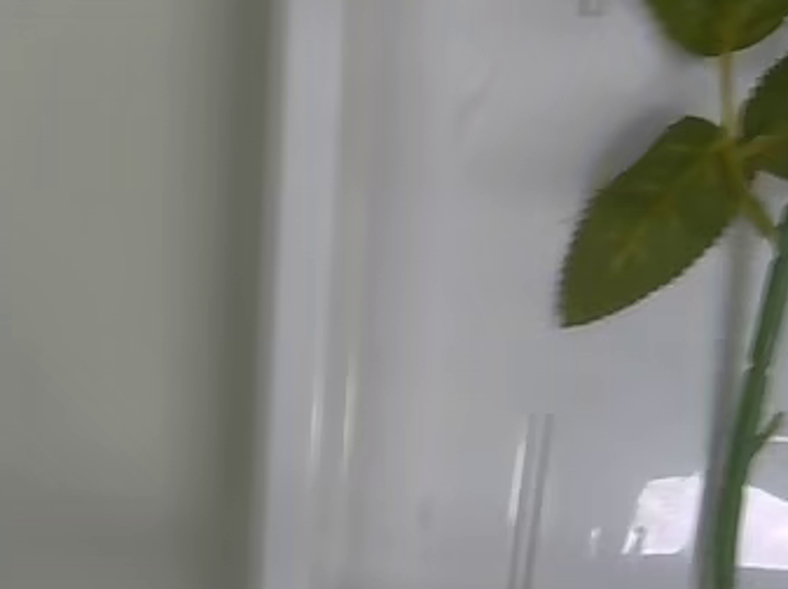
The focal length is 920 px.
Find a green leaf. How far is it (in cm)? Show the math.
Location: (683, 192)
Edges: (561, 306), (724, 155)
Size in pixels = √((724 − 561)² + (306 − 155)²) = 222 px
Physical size ≈ 5.2 cm
Distance = focal length × physical size ÷ size in pixels = 920 × 5.2 ÷ 222 = 21.5 cm
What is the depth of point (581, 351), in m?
0.23
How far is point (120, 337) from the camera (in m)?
0.26
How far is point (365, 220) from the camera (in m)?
0.23
